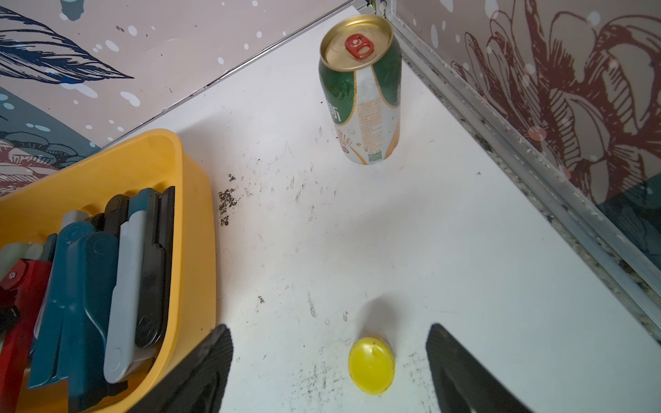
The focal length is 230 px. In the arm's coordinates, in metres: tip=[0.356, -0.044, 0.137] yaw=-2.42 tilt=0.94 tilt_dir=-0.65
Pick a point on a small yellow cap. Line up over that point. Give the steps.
Small yellow cap: pixel (371, 364)
Going straight down, the gripper lands at: (367, 329)
Error right in the picture ≈ 0.005 m
Error up in the picture ≈ -0.019 m
Picture right, in the arm's axes = (cos(yaw), sin(yaw)) = (cos(-2.42), sin(-2.42)) = (-0.751, -0.661)
Picture up, in the arm's axes = (-sin(yaw), cos(yaw)) = (0.661, -0.751)
Move = error right · picture right + error up · picture up = 0.005 · (-0.751, -0.661) + (-0.019) · (0.661, -0.751) = (-0.016, 0.011) m
New position = tip + move = (0.356, -0.044) + (-0.016, 0.011) = (0.340, -0.033) m
Length of the move = √((-0.016)² + 0.011²) = 0.019 m
Lined up before the move (within 0.02 m)? 0.019 < 0.02, so yes
